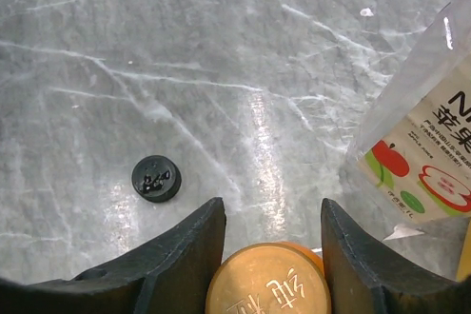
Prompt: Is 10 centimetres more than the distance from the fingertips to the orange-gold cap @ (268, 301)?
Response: Yes

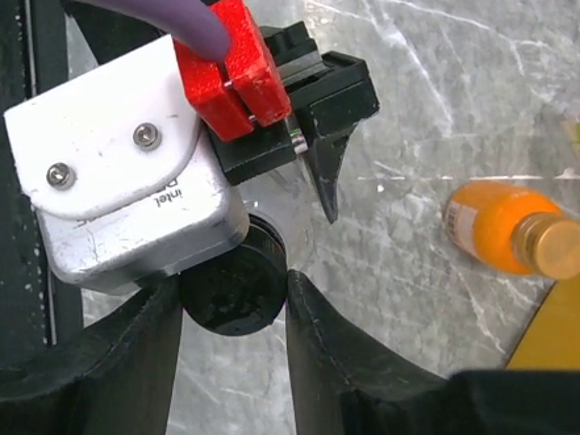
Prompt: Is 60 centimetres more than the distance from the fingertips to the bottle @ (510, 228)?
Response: Yes

